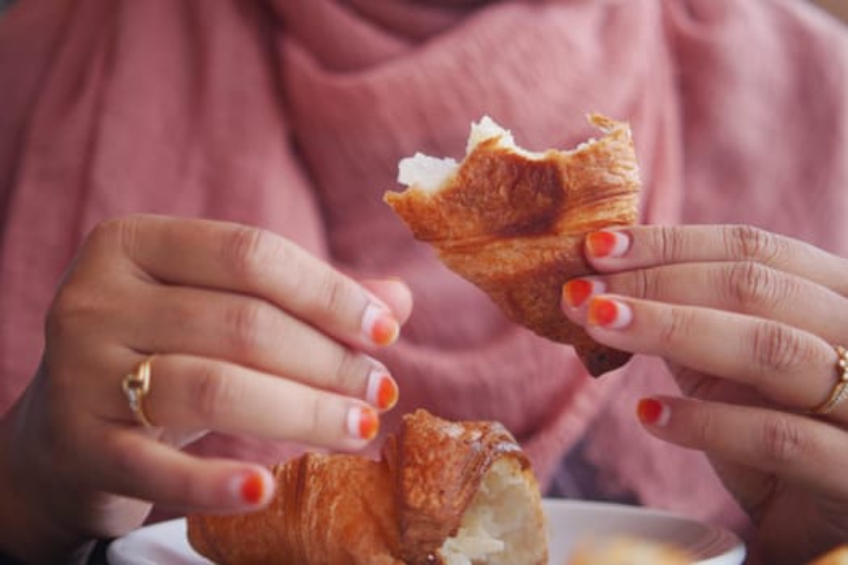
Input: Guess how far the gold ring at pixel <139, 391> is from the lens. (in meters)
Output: 0.48
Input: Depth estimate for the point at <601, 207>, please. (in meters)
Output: 0.49
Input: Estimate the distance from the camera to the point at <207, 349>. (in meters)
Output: 0.48
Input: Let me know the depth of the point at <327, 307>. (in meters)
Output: 0.47
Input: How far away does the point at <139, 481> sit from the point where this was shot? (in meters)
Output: 0.47
